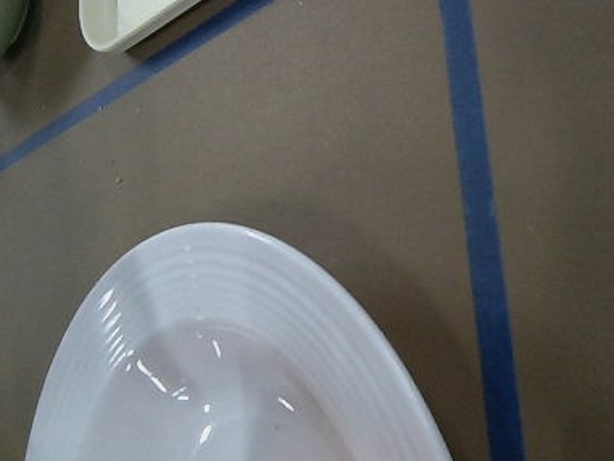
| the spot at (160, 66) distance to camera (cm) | 32.7 |
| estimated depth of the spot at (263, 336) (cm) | 21.0 |
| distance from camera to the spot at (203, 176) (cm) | 29.3 |
